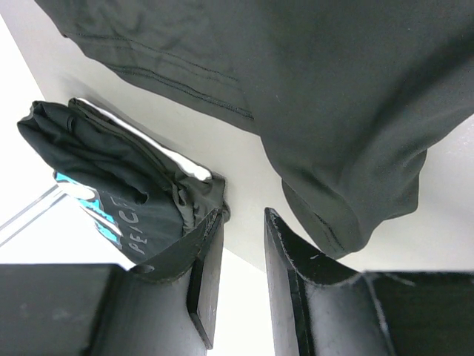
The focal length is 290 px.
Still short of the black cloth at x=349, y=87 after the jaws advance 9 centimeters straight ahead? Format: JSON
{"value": false}
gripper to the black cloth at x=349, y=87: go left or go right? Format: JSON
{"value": "right"}
